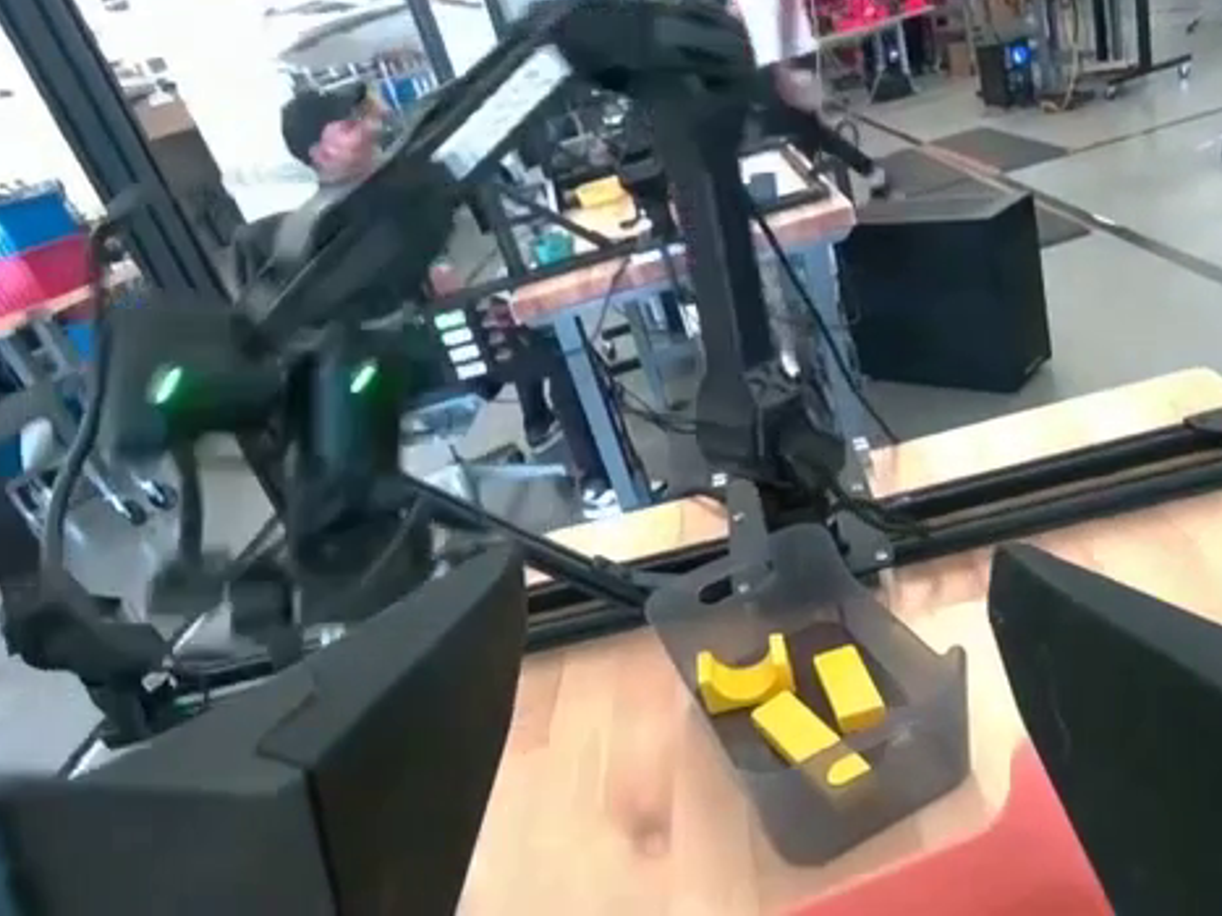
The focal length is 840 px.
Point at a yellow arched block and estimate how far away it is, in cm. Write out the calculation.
Location: (733, 689)
Endpoints: (700, 686), (789, 663)
Size in pixels = sqrt((789 - 700)^2 + (686 - 663)^2) = 92 px
True size ≈ 6.0 cm
Depth = focal length * true size / size in pixels = 840 * 6.0 / 92 = 54.8 cm
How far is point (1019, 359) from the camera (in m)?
2.510
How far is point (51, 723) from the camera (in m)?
2.382
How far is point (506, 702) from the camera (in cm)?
9.5
